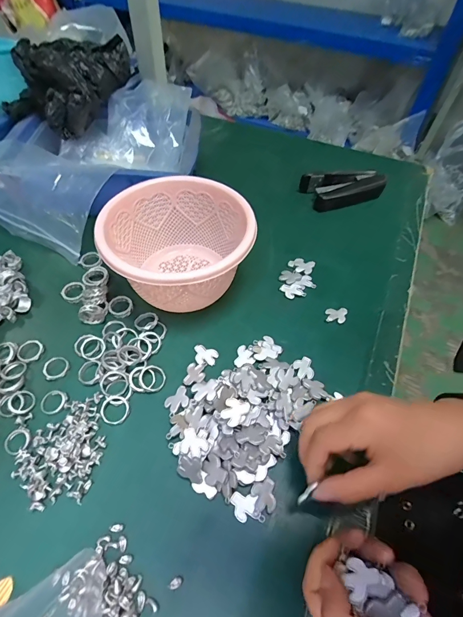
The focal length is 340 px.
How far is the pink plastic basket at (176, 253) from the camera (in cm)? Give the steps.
Endpoints: (94, 238), (256, 238)
Physical span: about 17.0 cm
Span in pixels = 256 - 94 = 162 px
Depth = focal length * physical span / span in pixels = 340 * 17.0 / 162 = 35.7 cm
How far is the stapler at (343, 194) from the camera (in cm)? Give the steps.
Endpoints: (299, 191), (386, 185)
Physical span: about 12.7 cm
Span in pixels = sqrt((386 - 299)^2 + (191 - 185)^2) = 87 px
Depth = focal length * physical span / span in pixels = 340 * 12.7 / 87 = 49.6 cm
